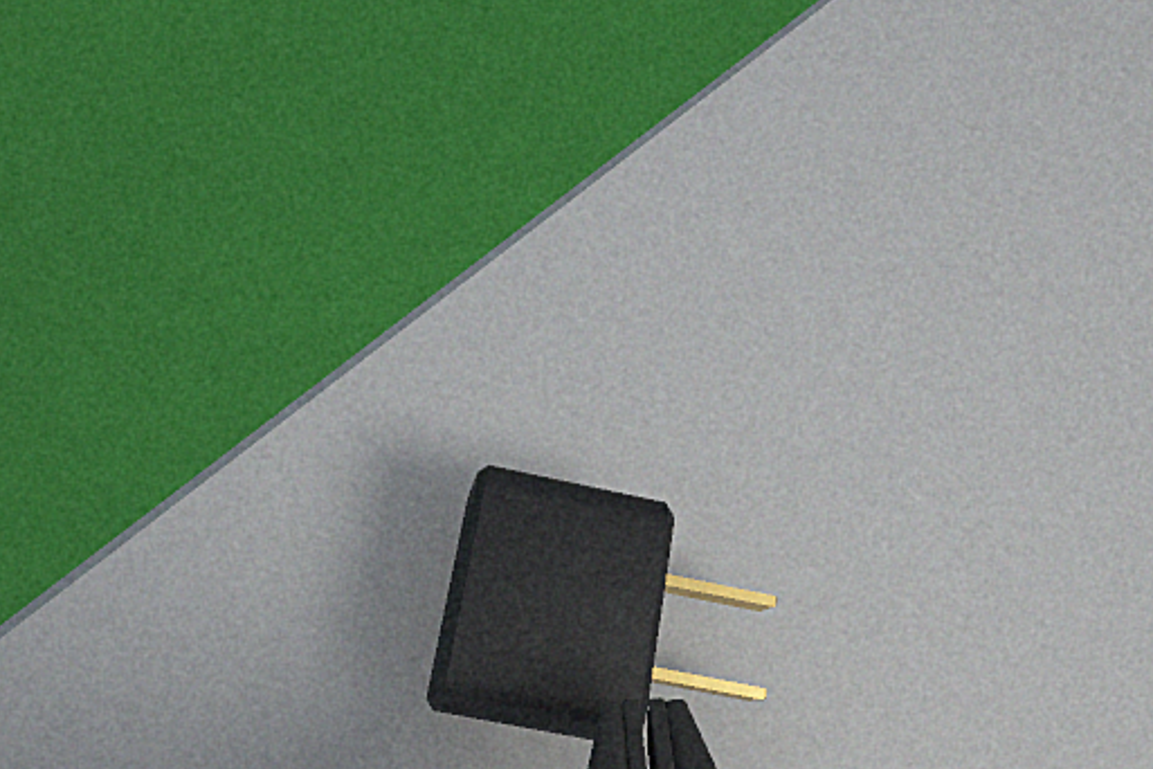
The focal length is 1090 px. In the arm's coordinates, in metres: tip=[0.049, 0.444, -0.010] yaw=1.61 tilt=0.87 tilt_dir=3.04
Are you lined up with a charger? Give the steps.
Charger: pixel (563, 605)
Spot straight below the gripper: (625, 722)
Error right in the picture ~ -0.007 m
Error up in the picture ~ 0.014 m
Picture right, in the arm's axes = (cos(yaw), sin(yaw)) = (cos(1.61), sin(1.61)) = (-0.039, 0.999)
Picture up, in the arm's axes = (-sin(yaw), cos(yaw)) = (-0.999, -0.039)
Move = error right * picture right + error up * picture up = -0.007 * (-0.039, 0.999) + 0.014 * (-0.999, -0.039) = (-0.014, -0.008) m
New position = tip + move = (0.049, 0.444) + (-0.014, -0.008) = (0.035, 0.436) m
Length of the move = sqrt((-0.014)**2 + (-0.008)**2) = 0.016 m
Lined up (within 0.02 m)? 0.016 < 0.02, so yes
